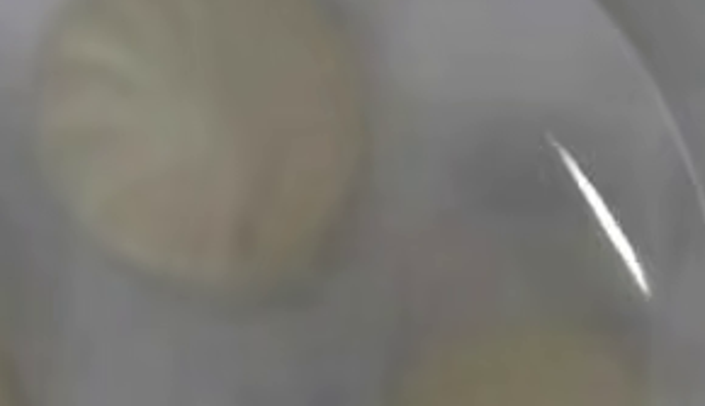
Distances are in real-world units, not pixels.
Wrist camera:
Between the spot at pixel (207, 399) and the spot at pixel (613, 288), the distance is 120 millimeters.
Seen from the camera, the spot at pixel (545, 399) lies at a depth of 245 millimeters.
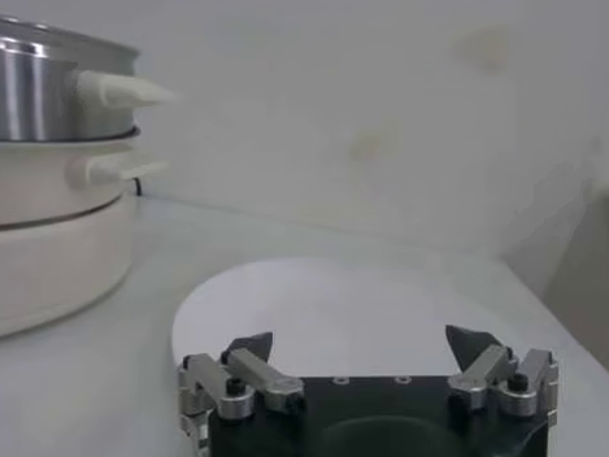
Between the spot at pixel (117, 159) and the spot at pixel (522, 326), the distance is 440 millimeters.
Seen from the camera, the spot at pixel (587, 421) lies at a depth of 321 millimeters.
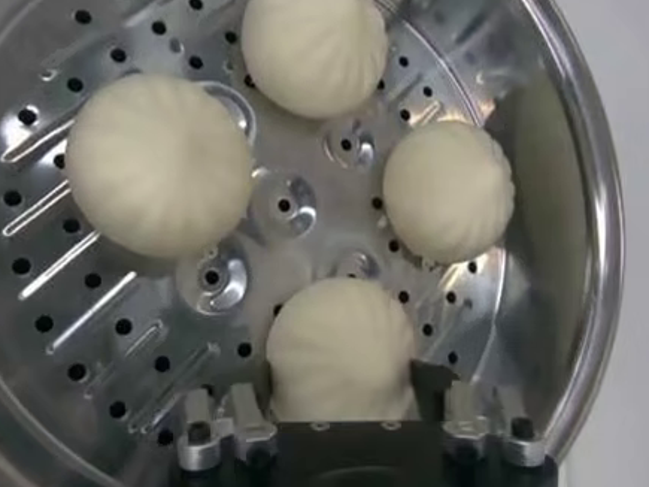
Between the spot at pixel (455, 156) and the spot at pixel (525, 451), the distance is 146 millimeters.
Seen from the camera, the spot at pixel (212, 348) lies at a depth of 223 millimeters.
